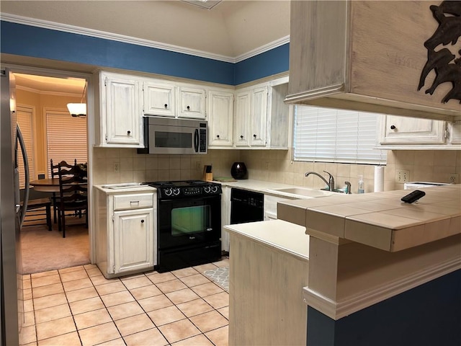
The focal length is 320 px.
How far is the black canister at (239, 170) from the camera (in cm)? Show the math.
Endpoints: (239, 161), (239, 179)
Actual size ≈ 26.1 cm
Apparent size = 179 - 161 = 18 px
Distance from the camera = focal length · actual size / apparent size = 320 · 26.1 / 18 = 464.0 cm
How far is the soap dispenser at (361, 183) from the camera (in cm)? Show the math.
Endpoints: (361, 175), (361, 193)
Actual size ≈ 17.5 cm
Apparent size = 193 - 175 = 18 px
Distance from the camera = focal length · actual size / apparent size = 320 · 17.5 / 18 = 311.1 cm
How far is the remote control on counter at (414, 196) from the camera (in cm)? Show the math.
Endpoints: (403, 202), (423, 191)
Actual size ≈ 8.2 cm
Apparent size = √((423 - 403)² + (202 - 191)²) = 23 px
Distance from the camera = focal length · actual size / apparent size = 320 · 8.2 / 23 = 114.1 cm
